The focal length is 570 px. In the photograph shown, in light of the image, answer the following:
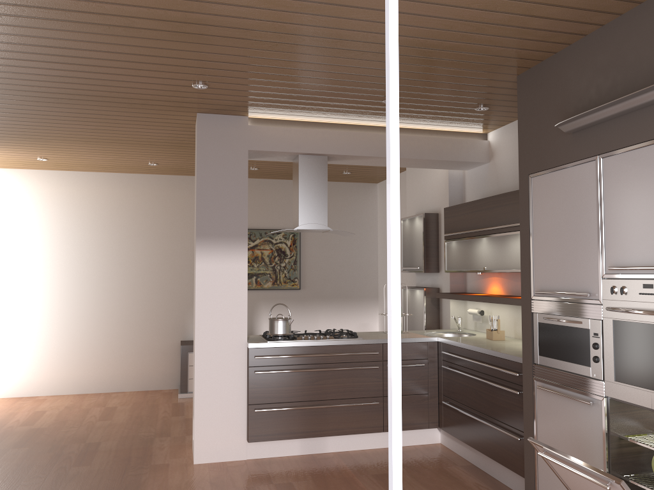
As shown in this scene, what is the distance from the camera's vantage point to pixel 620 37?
2767mm

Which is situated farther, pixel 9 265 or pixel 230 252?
pixel 9 265

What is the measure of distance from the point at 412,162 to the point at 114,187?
3942 mm

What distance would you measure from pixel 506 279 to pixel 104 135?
3.78 meters

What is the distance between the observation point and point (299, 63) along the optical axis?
11.1 ft

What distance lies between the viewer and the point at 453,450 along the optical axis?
15.0ft

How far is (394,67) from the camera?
1156 mm

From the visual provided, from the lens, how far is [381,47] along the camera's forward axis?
315cm

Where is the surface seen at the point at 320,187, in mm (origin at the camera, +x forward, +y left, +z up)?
(4730, 51, 477)

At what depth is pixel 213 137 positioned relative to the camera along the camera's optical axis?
4451 millimetres

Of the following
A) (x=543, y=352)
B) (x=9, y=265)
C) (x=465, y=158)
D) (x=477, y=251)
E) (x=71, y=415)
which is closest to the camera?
(x=543, y=352)

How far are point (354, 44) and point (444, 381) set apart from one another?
9.24 ft

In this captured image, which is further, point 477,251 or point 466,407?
point 477,251

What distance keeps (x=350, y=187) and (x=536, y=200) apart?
4525 millimetres

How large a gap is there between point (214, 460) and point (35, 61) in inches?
119

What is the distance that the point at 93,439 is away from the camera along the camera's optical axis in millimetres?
4928

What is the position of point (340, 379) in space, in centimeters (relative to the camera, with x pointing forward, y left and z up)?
(453, -10, -108)

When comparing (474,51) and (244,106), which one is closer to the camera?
(474,51)

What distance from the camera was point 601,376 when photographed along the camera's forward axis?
2866 millimetres

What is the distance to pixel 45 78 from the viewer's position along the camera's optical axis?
3.65 m

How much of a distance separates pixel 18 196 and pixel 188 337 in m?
2.64

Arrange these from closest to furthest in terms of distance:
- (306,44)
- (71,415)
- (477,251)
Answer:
(306,44) → (477,251) → (71,415)

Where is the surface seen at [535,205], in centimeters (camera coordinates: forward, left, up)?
(343, -126, 24)
